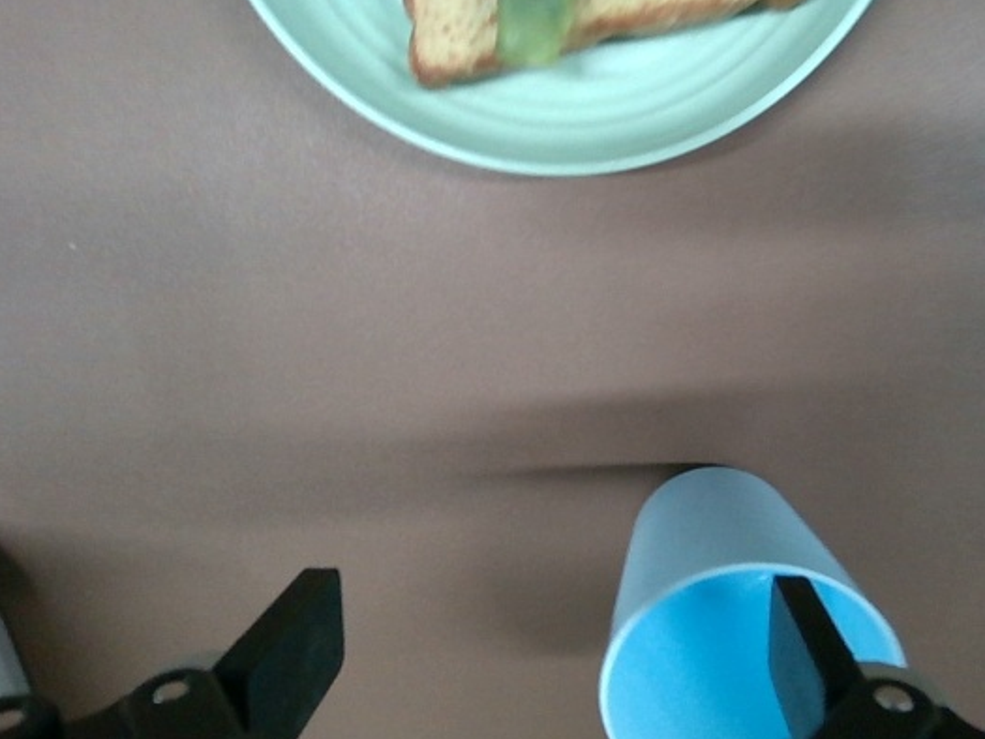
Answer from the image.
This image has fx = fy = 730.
### How much approach distance remains between the fingertips and the cup at (691, 706), in centimetres? Answer in JSON.
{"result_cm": 5}

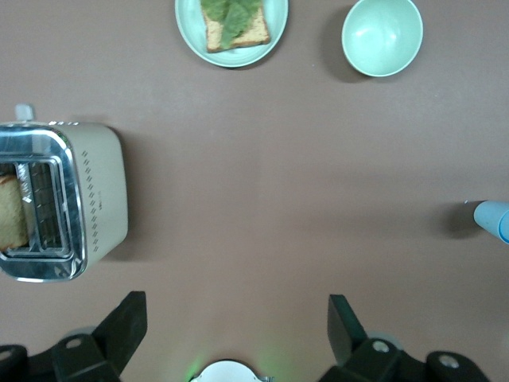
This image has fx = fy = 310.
### How much approach distance remains between the fingertips and the toaster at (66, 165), in centimetres? Answer in JSON.
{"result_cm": 30}

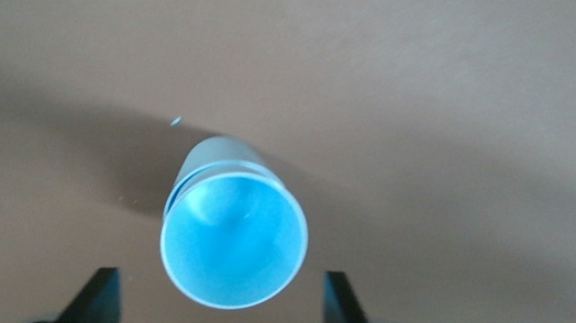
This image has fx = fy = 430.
### How much approach distance remains between the fingertips and the cup, in centimetres? Answer in JSON.
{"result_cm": 14}

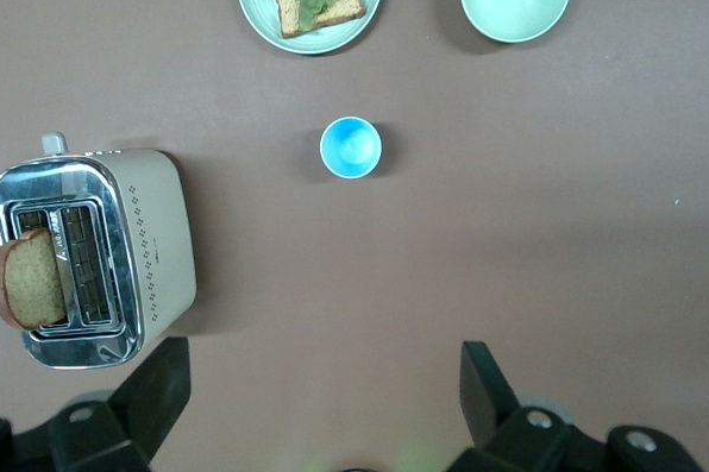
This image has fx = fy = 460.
### How much approach distance remains between the fingertips and the toaster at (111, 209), in centimetres? Answer in JSON.
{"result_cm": 35}

